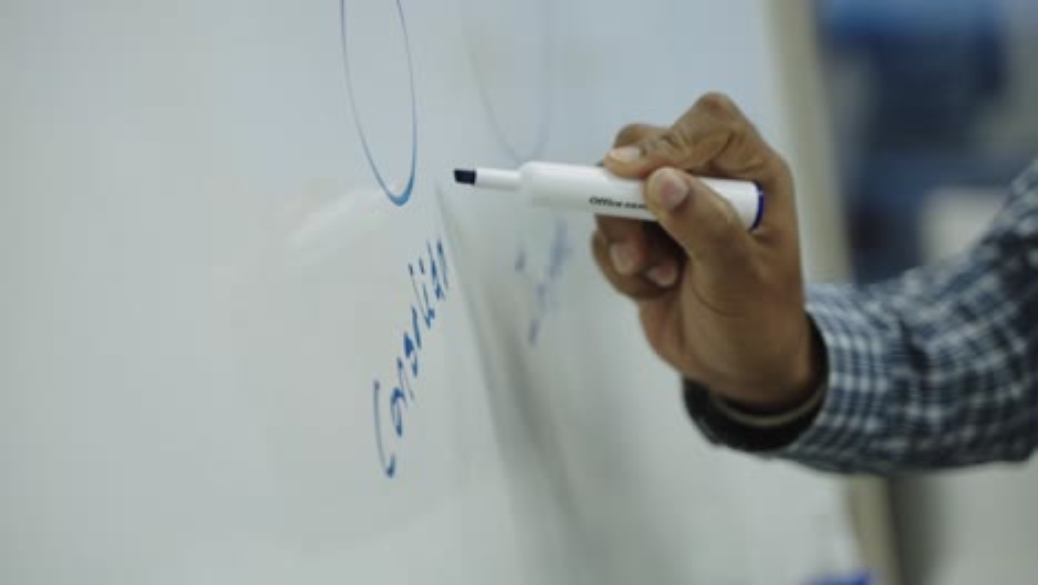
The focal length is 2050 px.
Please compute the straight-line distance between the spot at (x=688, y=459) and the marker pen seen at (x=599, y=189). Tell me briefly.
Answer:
Straight line: 309 mm.
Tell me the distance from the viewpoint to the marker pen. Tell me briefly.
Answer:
About 760 mm.
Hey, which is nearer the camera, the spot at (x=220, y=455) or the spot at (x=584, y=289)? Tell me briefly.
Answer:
The spot at (x=220, y=455), by the look of it.
